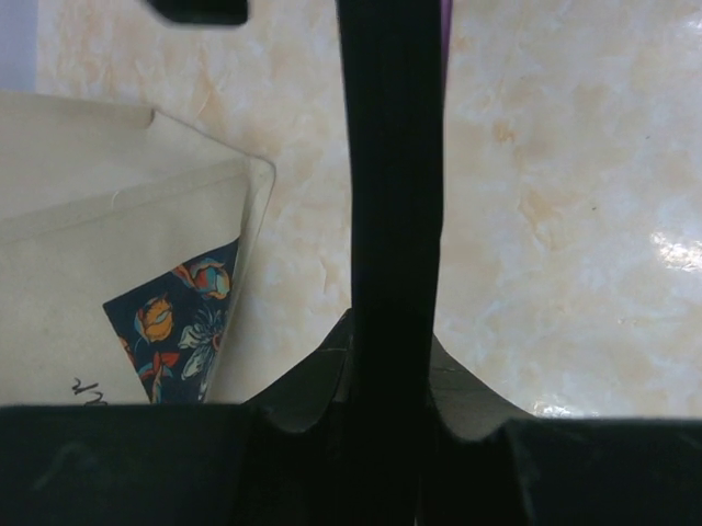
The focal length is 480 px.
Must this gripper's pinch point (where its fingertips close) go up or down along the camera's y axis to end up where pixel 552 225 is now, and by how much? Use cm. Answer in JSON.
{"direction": "up", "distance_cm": 4.1}

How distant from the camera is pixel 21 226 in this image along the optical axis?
0.233 metres

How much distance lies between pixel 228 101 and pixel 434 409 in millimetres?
359

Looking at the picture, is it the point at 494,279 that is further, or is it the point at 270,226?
the point at 270,226

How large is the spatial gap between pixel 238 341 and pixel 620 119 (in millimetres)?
326

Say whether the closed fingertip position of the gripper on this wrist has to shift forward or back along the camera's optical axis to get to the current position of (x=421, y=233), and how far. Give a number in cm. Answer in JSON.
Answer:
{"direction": "back", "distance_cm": 8.8}

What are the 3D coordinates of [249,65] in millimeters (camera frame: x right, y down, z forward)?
(-77, -151, 366)

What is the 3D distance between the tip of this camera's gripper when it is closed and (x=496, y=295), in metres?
0.162

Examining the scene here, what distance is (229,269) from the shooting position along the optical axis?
0.352 meters

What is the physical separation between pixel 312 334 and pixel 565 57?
0.253 m

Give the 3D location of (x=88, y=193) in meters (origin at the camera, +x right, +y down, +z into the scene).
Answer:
(-0.148, -0.039, 0.277)

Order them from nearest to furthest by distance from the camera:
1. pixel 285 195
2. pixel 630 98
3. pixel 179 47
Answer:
pixel 630 98
pixel 285 195
pixel 179 47

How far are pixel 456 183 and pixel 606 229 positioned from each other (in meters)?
0.091

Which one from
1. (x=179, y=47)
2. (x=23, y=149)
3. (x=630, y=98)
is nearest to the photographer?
(x=630, y=98)

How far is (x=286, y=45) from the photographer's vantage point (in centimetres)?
34.6

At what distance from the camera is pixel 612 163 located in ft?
0.809

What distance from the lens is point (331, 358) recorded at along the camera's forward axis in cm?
10.3

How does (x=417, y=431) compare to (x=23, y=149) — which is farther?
(x=23, y=149)

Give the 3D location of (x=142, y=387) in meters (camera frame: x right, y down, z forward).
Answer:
(-0.116, 0.069, 0.271)

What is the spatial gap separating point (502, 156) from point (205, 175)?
194mm

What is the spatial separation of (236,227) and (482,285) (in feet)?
0.598

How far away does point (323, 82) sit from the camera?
13.17 inches

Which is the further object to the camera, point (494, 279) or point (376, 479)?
point (494, 279)

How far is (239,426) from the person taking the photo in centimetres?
4.1

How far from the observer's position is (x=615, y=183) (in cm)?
24.7

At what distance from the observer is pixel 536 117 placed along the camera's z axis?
264 millimetres

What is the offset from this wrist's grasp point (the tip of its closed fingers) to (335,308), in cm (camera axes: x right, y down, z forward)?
(-2.1, 1.4, 20.5)
